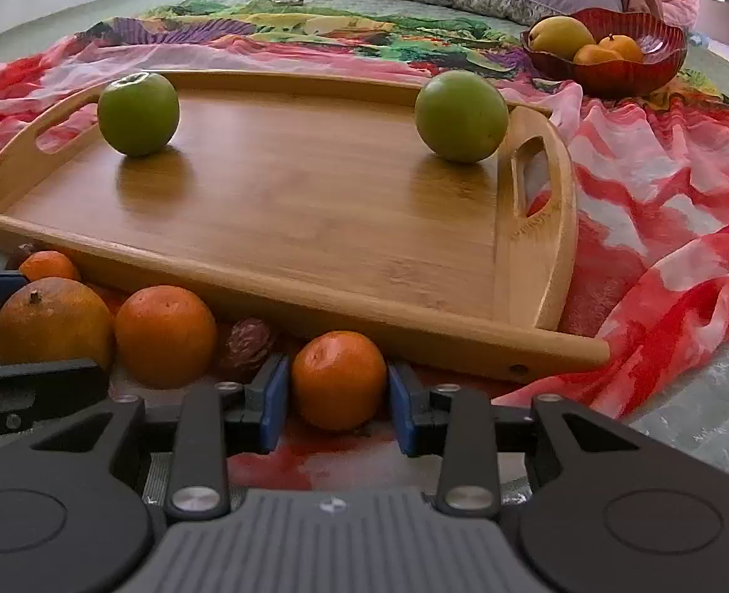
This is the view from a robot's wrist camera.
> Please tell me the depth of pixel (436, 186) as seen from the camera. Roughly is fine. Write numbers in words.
two hundred sixty-one millimetres
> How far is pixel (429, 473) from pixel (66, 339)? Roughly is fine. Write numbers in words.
one hundred thirty millimetres
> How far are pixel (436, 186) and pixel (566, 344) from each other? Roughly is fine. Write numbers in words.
one hundred thirty-seven millimetres
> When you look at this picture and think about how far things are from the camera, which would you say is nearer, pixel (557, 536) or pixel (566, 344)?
pixel (557, 536)
